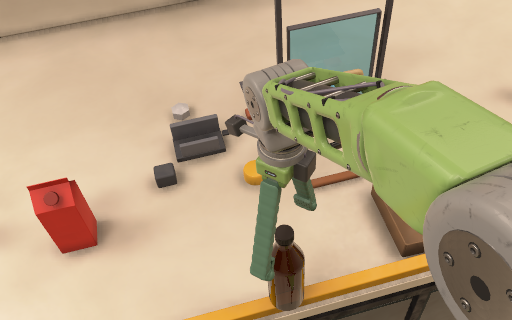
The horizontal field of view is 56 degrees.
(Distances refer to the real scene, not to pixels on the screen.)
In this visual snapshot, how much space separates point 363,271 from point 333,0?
1243 mm

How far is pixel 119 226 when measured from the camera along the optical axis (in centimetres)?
123.3

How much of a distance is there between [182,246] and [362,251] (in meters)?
0.438

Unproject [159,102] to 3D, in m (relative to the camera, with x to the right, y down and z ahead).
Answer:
(-0.314, -0.187, 1.555)

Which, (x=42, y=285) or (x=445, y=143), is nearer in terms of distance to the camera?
(x=445, y=143)

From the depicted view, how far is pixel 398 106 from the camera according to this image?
0.331 meters

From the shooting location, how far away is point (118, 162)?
4.546 ft

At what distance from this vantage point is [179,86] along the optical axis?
160.4 cm

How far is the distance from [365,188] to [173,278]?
0.544m

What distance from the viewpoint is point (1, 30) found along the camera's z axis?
185.4cm

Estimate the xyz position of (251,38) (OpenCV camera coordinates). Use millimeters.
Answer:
(-17, -450, 1768)

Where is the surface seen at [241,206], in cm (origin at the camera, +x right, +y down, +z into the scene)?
(-3.8, 12.2, 125.1)

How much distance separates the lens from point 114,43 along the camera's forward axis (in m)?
1.803

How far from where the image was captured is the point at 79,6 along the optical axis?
6.116 ft

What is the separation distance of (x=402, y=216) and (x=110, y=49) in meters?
1.643

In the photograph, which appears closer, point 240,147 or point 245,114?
point 240,147

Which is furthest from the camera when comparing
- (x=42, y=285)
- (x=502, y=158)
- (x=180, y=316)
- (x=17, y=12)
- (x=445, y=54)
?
(x=17, y=12)

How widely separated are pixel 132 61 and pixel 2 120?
47.2cm

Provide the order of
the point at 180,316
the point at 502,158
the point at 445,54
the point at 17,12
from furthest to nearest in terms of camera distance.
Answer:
the point at 17,12
the point at 445,54
the point at 180,316
the point at 502,158

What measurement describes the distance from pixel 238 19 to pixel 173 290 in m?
1.145

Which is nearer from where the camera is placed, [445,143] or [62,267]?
[445,143]

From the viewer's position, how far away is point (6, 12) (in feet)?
5.937

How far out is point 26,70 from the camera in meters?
1.721
